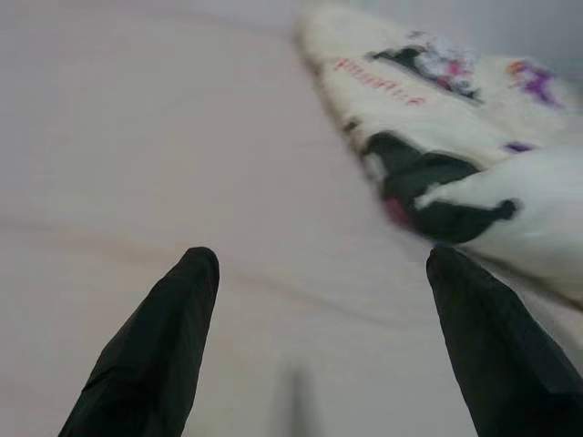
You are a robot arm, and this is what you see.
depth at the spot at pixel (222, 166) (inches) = 14
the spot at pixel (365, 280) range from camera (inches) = 11
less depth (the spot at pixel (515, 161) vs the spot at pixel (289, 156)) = spot at pixel (515, 161)
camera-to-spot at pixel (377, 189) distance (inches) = 15
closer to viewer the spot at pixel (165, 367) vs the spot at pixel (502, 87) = spot at pixel (165, 367)
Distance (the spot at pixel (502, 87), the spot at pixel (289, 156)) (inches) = 19
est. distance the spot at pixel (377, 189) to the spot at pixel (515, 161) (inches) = 5
